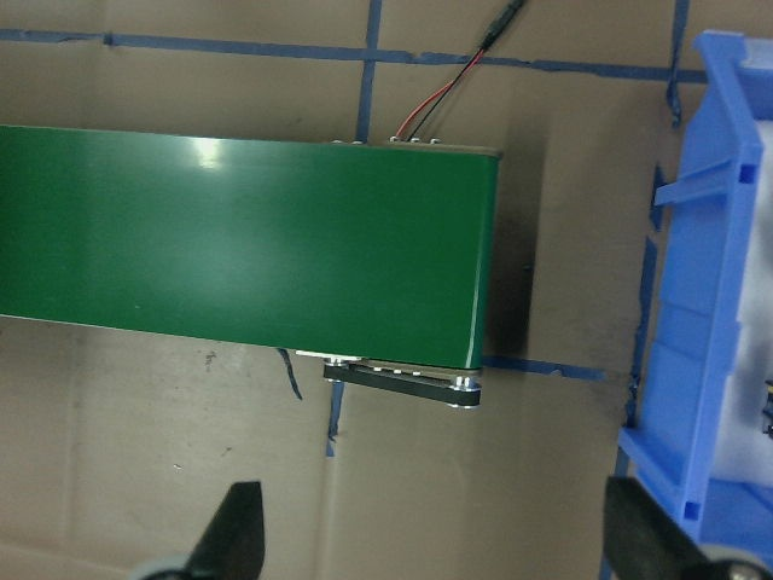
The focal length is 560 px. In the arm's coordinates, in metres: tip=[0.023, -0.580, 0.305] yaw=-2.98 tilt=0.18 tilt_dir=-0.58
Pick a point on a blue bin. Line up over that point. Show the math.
Blue bin: pixel (672, 444)
Spot straight below the gripper: (452, 375)
Offset right in the image ≈ 0.142 m
Offset up in the image ≈ -0.044 m
Image right, in the arm's axes = (cos(yaw), sin(yaw)) = (cos(-2.98), sin(-2.98)) = (-0.987, -0.161)
Image up, in the arm's axes = (-sin(yaw), cos(yaw)) = (0.161, -0.987)
Move = offset right × image right + offset up × image up = 0.142 × (-0.987, -0.161) + (-0.044) × (0.161, -0.987) = (-0.147, 0.021) m
New position = tip + move = (0.023, -0.580) + (-0.147, 0.021) = (-0.124, -0.559) m
Length of the move = √((-0.147)² + 0.021²) = 0.148 m
Lined up to begin with (within 0.02 m)? 0.148 ≥ 0.02, so no
